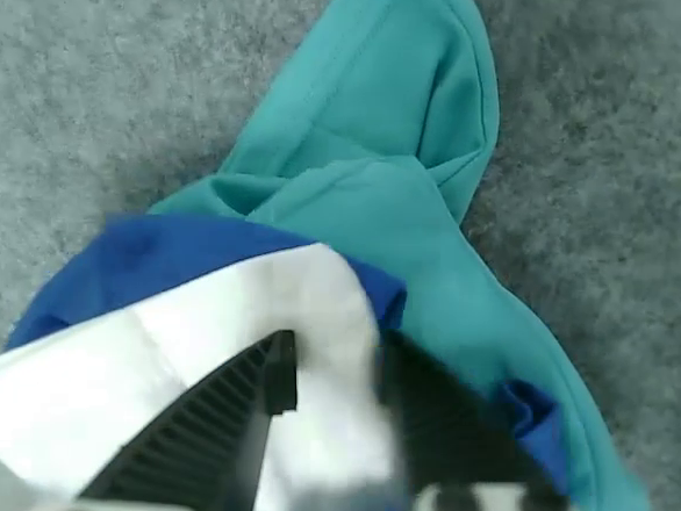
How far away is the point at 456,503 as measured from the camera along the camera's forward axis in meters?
0.074

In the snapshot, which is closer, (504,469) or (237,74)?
(504,469)

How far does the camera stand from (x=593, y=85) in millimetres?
175

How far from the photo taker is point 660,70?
0.172m

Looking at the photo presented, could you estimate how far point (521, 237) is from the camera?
0.612ft

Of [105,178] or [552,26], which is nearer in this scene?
[552,26]

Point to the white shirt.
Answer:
(190, 337)

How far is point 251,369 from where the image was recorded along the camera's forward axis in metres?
0.118

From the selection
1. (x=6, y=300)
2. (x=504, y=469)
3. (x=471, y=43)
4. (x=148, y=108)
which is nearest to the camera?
(x=504, y=469)

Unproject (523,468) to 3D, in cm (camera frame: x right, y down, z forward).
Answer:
(2.9, 3.3, 8.3)

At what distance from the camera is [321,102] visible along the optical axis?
0.181m

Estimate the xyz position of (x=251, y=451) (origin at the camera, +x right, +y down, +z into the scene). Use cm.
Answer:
(-1.7, 3.8, 10.1)

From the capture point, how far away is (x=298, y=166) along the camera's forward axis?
0.186 m

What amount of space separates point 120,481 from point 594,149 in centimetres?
16.9

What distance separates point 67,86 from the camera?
0.192 meters

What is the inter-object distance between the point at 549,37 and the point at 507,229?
6.4 centimetres

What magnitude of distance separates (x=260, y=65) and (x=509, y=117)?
0.087 meters
